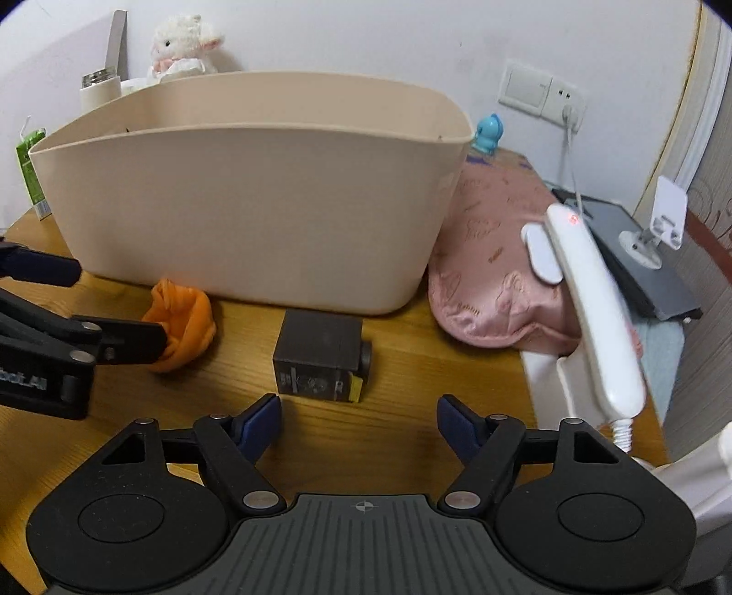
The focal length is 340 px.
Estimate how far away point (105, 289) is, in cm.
20.6
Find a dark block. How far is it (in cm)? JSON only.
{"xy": [320, 362], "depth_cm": 15.3}
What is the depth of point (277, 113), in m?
0.282
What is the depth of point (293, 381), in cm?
16.3
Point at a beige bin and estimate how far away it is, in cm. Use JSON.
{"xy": [256, 202], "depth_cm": 14.4}
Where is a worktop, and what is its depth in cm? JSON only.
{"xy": [412, 366], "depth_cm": 19.6}
